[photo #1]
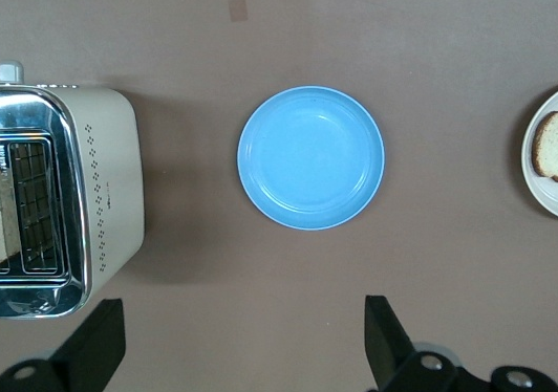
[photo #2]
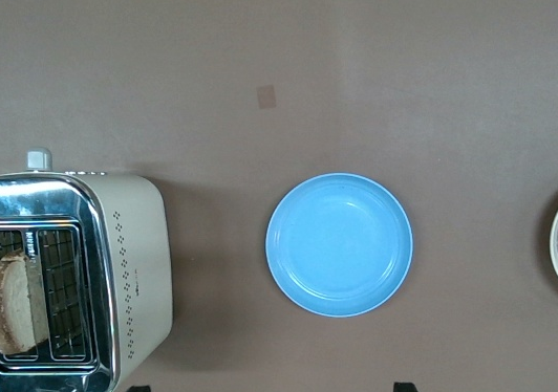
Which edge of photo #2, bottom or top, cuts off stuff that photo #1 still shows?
bottom
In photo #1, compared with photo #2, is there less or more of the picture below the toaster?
more
